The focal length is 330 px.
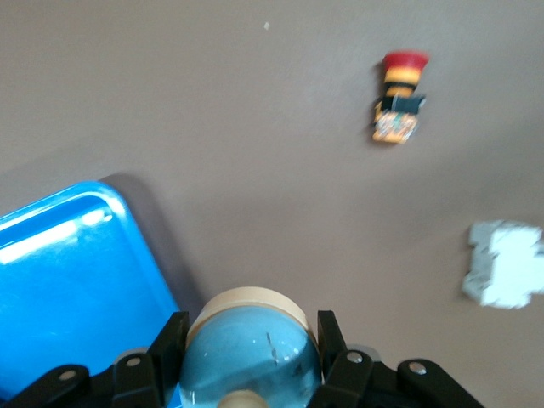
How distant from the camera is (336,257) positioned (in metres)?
0.347

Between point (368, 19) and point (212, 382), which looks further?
point (368, 19)

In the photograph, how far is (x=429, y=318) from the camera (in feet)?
1.171

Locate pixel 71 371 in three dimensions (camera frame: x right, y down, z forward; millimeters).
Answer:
(-65, 53, 104)

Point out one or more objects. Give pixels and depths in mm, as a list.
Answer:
- white block (503, 264): 309 mm
- blue bell (251, 348): 124 mm

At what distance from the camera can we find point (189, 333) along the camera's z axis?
0.146 meters

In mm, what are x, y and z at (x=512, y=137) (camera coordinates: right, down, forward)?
(238, -68, 325)

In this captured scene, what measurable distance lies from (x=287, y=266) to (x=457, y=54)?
26.7 centimetres

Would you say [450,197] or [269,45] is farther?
[450,197]

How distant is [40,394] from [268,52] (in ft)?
1.001

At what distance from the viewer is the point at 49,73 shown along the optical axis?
12.60 inches

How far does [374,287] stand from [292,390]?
0.826ft

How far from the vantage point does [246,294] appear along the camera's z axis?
0.154 metres

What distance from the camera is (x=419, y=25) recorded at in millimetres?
309

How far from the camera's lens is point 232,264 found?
350 mm

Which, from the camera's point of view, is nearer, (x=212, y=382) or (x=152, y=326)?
(x=212, y=382)

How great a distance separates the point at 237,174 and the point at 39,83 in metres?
0.214

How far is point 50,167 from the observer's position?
13.16 inches
